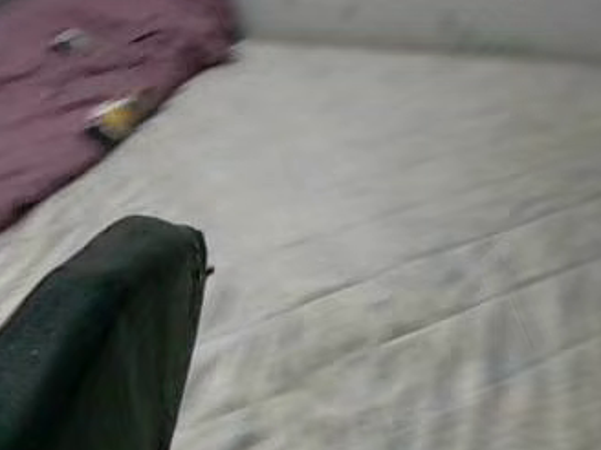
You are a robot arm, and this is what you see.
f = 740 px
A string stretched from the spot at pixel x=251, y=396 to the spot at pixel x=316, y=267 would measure 18.5 centimetres.
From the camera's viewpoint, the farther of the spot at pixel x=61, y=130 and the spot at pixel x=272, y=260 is the spot at pixel x=61, y=130.
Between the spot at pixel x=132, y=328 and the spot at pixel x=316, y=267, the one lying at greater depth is the spot at pixel x=316, y=267.
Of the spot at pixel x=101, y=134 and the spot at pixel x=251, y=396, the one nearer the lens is the spot at pixel x=251, y=396.
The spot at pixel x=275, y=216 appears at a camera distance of 86.9 centimetres.
